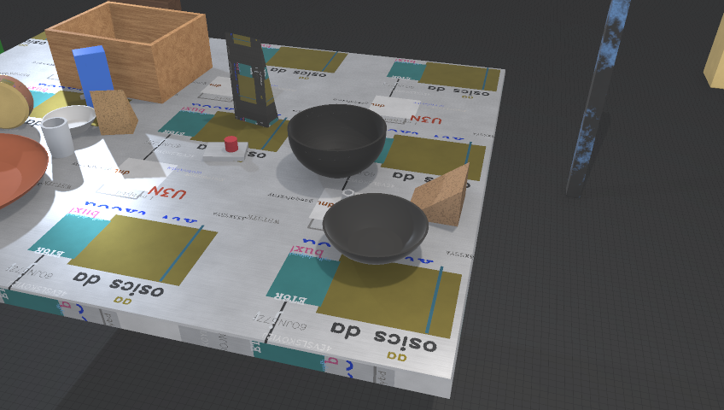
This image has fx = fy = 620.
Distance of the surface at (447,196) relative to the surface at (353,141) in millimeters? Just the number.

223

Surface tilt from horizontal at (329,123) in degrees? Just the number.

71

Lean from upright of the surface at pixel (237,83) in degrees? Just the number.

0

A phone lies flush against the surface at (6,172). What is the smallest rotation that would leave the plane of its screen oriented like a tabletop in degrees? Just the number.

0

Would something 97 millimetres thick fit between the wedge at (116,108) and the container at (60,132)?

no

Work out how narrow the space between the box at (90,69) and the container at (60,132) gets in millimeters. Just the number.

120

